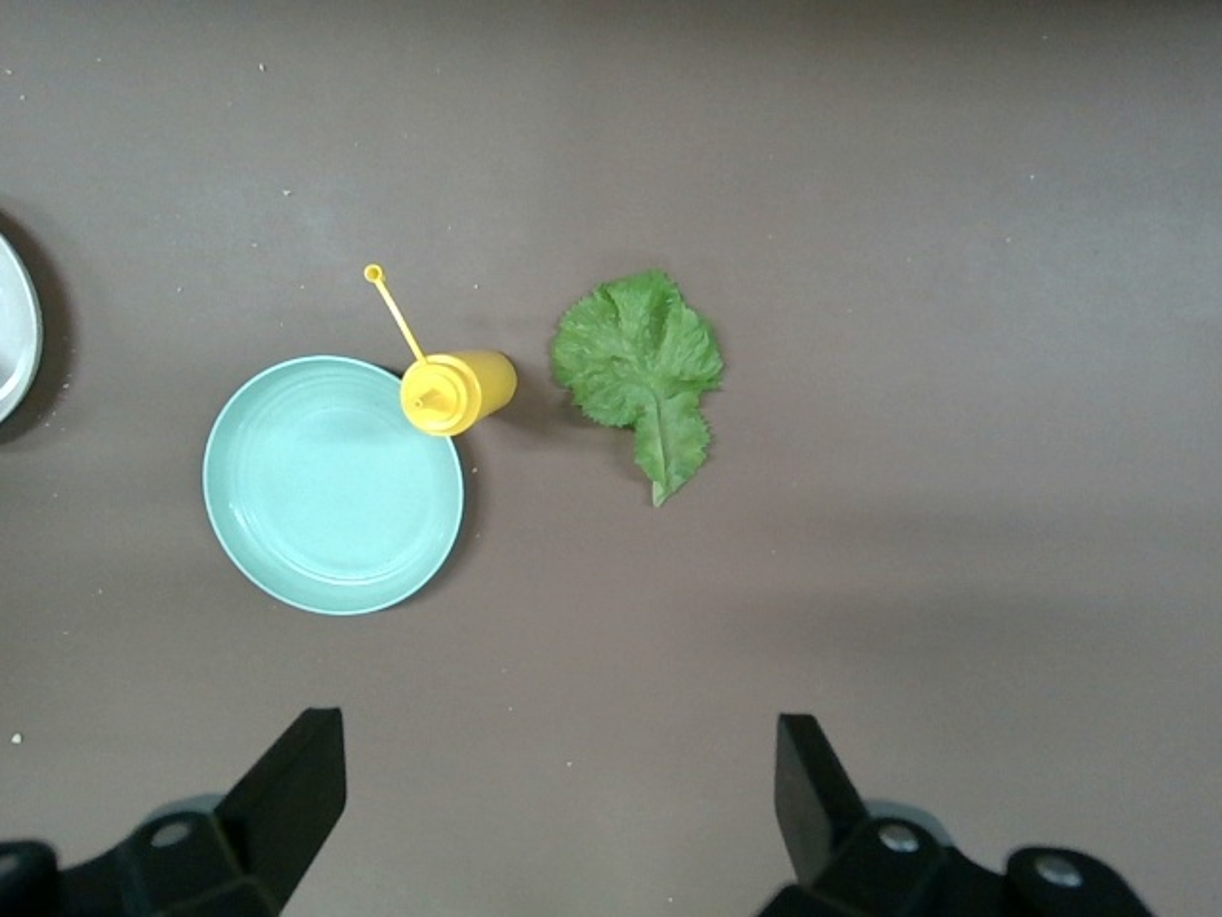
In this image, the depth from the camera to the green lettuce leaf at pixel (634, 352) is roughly 54 cm.
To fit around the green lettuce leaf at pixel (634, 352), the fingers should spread 14 cm.
